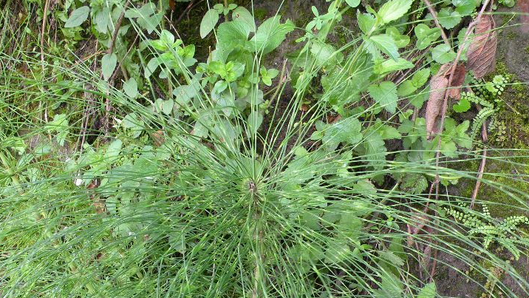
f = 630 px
(1) Could you tell me the width of the dry withered leaf at (442, 92) (mm)? Tell me briefly.
Solution: Close to 40 millimeters.
(2) How far does the camera sit from the dry withered leaf at (442, 92) (mm)? Tell me briefly.
Solution: About 783 millimeters.
